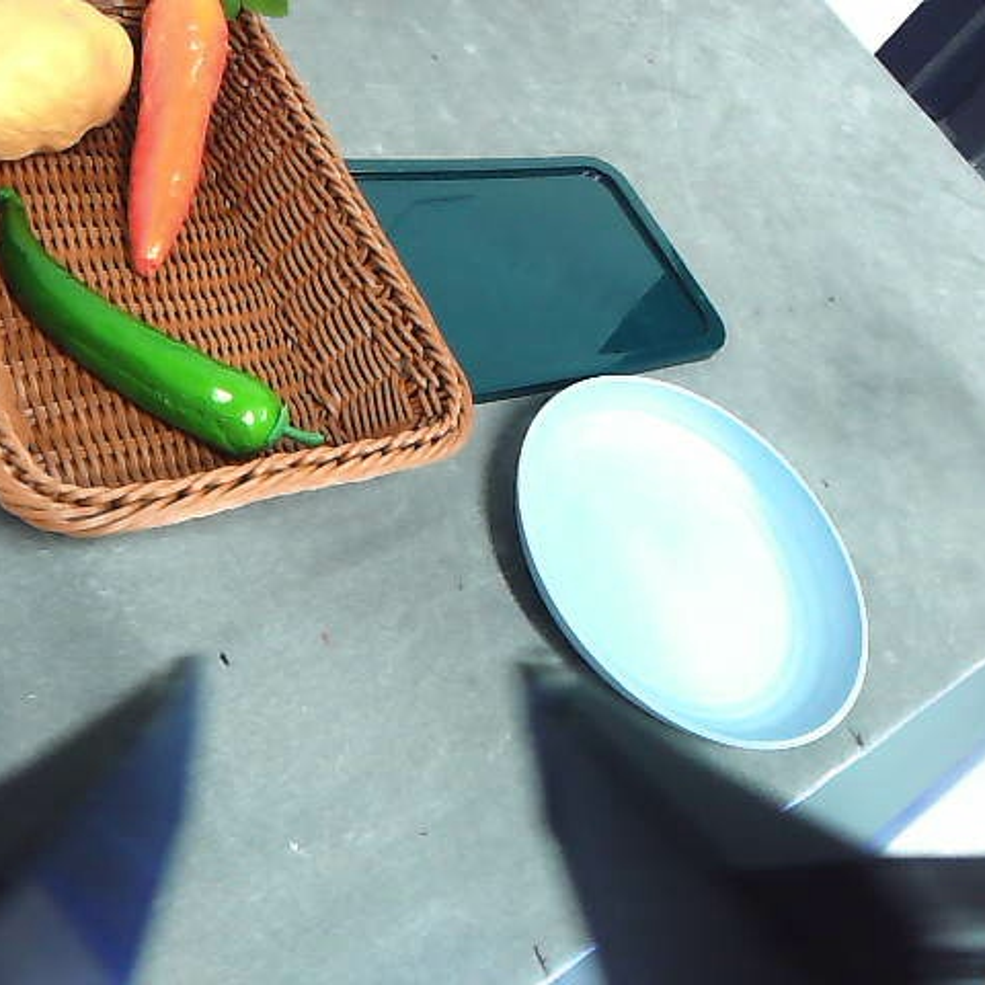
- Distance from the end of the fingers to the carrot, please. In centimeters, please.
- 35.0 centimeters
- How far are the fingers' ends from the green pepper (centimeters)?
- 25.8 centimeters
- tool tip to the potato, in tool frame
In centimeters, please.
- 13.8 centimeters to the left, 10.0 centimeters up, 30.5 centimeters forward
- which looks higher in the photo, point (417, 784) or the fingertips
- the fingertips
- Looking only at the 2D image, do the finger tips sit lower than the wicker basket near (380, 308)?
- yes
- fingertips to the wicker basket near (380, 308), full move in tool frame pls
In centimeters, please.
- 0.7 centimeters to the right, 0.7 centimeters up, 28.4 centimeters forward
